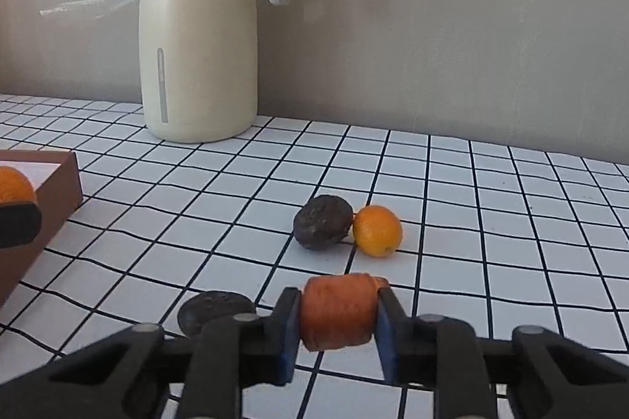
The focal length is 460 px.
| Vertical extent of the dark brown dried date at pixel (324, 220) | 3.3 centimetres |
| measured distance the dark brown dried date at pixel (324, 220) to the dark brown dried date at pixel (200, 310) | 11.0 centimetres |
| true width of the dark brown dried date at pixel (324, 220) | 4.3 centimetres |
